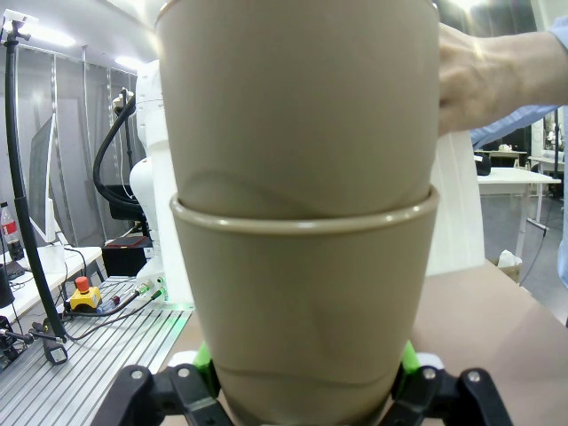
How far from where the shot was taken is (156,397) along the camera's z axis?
0.087 m

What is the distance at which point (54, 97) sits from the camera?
2806mm

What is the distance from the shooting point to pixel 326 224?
0.202ft

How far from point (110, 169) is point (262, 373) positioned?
4.613 metres

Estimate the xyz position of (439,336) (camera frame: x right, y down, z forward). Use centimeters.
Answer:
(22.4, 16.2, 39.8)

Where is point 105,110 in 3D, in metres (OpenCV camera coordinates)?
(-2.583, -1.638, 3.902)

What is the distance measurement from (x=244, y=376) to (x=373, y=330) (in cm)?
3.9

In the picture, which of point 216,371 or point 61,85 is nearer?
point 216,371

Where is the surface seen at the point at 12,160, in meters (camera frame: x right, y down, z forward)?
(-0.455, -0.107, 0.387)

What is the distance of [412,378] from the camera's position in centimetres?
9.0

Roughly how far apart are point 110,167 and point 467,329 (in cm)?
454.2

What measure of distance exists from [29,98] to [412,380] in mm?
3877

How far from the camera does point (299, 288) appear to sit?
66mm

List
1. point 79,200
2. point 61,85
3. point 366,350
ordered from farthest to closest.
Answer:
point 79,200 → point 61,85 → point 366,350

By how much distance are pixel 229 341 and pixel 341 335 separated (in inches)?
1.17

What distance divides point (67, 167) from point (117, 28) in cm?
178.2

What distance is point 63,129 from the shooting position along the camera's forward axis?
3.064 m

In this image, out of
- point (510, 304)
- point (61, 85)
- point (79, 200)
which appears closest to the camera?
point (510, 304)

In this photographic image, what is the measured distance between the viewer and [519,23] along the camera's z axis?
11.996 feet

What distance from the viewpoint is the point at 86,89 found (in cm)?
340.2

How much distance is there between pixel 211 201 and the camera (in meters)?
0.067

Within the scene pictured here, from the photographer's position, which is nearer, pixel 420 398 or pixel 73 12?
pixel 420 398

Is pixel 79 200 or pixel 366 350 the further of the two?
pixel 79 200
